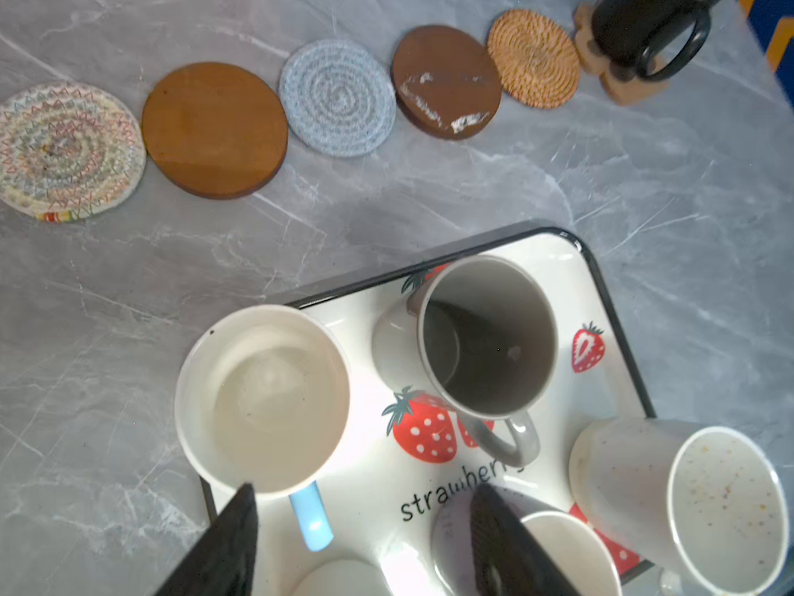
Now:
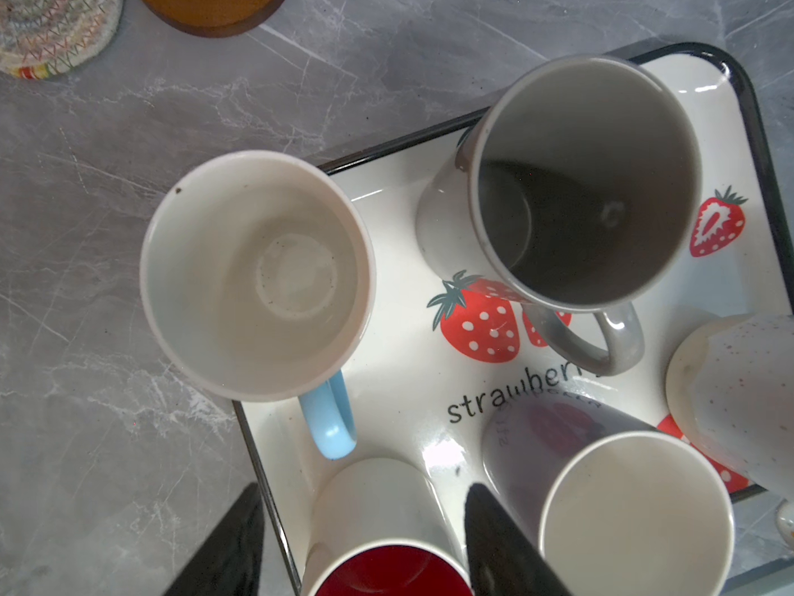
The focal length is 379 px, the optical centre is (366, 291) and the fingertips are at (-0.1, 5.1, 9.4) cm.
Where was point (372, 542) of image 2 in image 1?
out of view
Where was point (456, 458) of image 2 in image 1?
[409, 555]
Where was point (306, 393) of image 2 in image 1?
[301, 490]
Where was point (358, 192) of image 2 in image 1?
[327, 321]
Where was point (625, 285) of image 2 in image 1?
[522, 398]
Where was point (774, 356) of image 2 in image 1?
[629, 448]
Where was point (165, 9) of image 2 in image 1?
[178, 178]
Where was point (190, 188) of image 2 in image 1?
[220, 331]
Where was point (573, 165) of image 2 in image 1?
[485, 312]
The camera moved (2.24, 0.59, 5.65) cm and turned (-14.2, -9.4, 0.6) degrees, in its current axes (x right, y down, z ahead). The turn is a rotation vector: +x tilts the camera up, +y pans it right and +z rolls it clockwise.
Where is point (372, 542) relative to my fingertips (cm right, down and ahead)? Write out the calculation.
Same point in image 1: out of view, so can't triangulate
Estimated depth ≈ 16.3 cm
Right of the camera ≈ 0.2 cm
Down from the camera ≈ 10.1 cm
Offset = (right, down, depth) - fingertips = (0.2, 10.1, 16.3) - (-0.1, 5.1, 9.4) = (0.3, 5.0, 6.9) cm
Would closing now pinch that exact spot? no
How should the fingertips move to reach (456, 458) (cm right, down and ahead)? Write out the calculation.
Same point in image 1: (409, 555)
Lens distortion: small, but non-square pixels can throw off triangulation
Estimated depth ≈ 24.6 cm
Right of the camera ≈ 5.9 cm
Down from the camera ≈ 10.2 cm
Offset = (right, down, depth) - fingertips = (5.9, 10.2, 24.6) - (-0.1, 5.1, 9.4) = (6.0, 5.1, 15.2) cm
Would closing now pinch that exact spot? no
